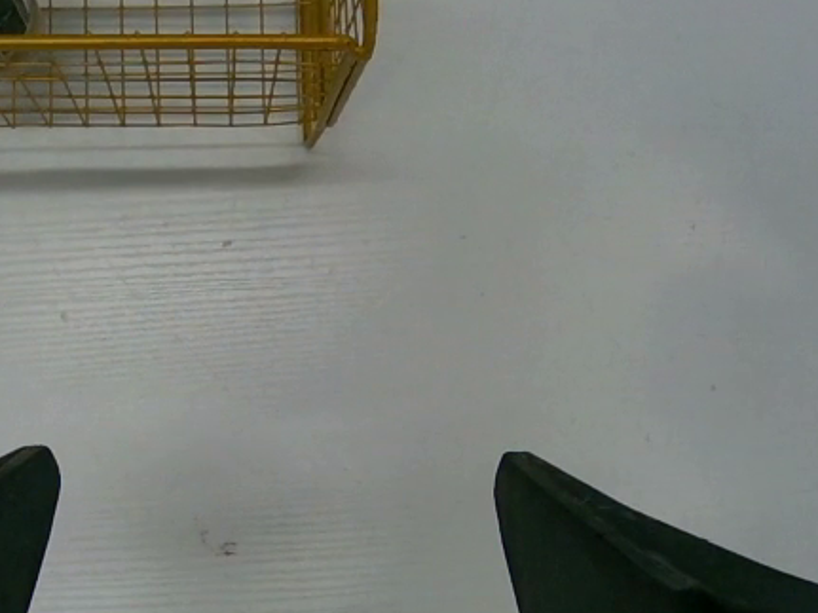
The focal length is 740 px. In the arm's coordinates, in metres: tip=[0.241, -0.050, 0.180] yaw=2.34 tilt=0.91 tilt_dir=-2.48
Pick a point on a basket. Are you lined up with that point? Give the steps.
Basket: at (186, 18)
Where the gripper would land if lowered straight down: (240, 429)
Offset right in the image ≈ -0.024 m
Offset up in the image ≈ 0.172 m
Image right, in the arm's axes = (cos(yaw), sin(yaw)) = (cos(2.34), sin(2.34)) = (-0.696, 0.718)
Image up, in the arm's axes = (-sin(yaw), cos(yaw)) = (-0.718, -0.696)
Move = offset right × image right + offset up × image up = -0.024 × (-0.696, 0.718) + 0.172 × (-0.718, -0.696) = (-0.107, -0.137) m
New position = tip + move = (0.241, -0.050) + (-0.107, -0.137) = (0.134, -0.187) m
Length of the move = √((-0.107)² + (-0.137)²) = 0.174 m
Lined up (within 0.02 m)? 0.174 ≥ 0.02, so no
